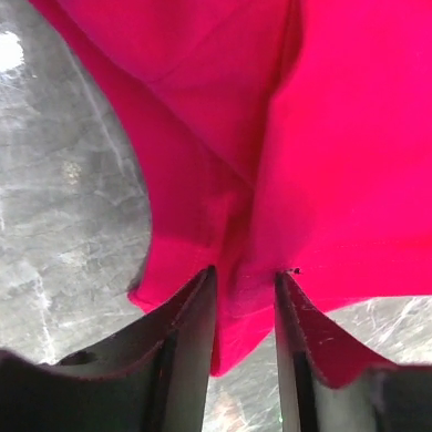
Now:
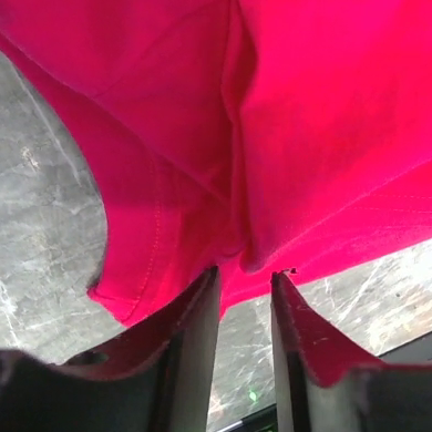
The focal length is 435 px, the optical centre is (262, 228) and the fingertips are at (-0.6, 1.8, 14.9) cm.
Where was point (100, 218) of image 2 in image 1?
[141, 212]
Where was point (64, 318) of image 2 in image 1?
[98, 318]
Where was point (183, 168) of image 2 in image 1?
[231, 166]
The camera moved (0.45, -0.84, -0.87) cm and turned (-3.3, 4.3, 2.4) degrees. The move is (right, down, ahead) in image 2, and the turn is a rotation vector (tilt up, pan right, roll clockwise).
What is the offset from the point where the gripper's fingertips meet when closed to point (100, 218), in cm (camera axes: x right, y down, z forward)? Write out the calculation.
In image 1: (141, 212)
Lens distortion: small
With the camera's turn undone = (141, 212) rotated by (3.3, -4.3, -2.4) degrees = (103, 192)
Parallax in y = 192 - 218 = -26 px
Pixels from centre = 192 - 228 = -36 px
Depth = (focal length * move down - pixels from centre * move ahead) / parallax = (435 * (-0.84) - (-36) * (-0.87)) / (-26) = (-365.4 - 31.32) / (-26) = -396.72 / (-26) = 15.3 cm
Right of the camera = (x - centre x) * depth / focal length = (100 - 262) * 15.3 / 435 = -5.7 cm
Down from the camera = (y - centre y) * depth / focal length = (218 - 228) * 15.3 / 435 = -0.4 cm
From the fingertips = (right, down, depth) - fingertips = (-5.7, -0.4, 15.3) - (-0.6, 1.8, 14.9) = (-5.1, -2.2, 0.4) cm
Between the fingers? no
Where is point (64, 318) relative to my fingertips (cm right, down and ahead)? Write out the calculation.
In image 1: (98, 318)
Lens distortion: small
With the camera's turn undone = (98, 318) rotated by (3.3, -4.3, -2.4) degrees = (65, 302)
Parallax in y = 302 - 318 = -16 px
Pixels from centre = 302 - 228 = 74 px
Depth = (focal length * move down - pixels from centre * move ahead) / parallax = (435 * (-0.84) - 74 * (-0.87)) / (-16) = (-365.4 - (-64.38)) / (-16) = -301.02 / (-16) = 18.8 cm
Right of the camera = (x - centre x) * depth / focal length = (64 - 262) * 18.8 / 435 = -8.6 cm
Down from the camera = (y - centre y) * depth / focal length = (318 - 228) * 18.8 / 435 = 3.9 cm
From the fingertips = (right, down, depth) - fingertips = (-8.6, 3.9, 18.8) - (-0.6, 1.8, 14.9) = (-8.0, 2.1, 3.9) cm
Between the fingers? no
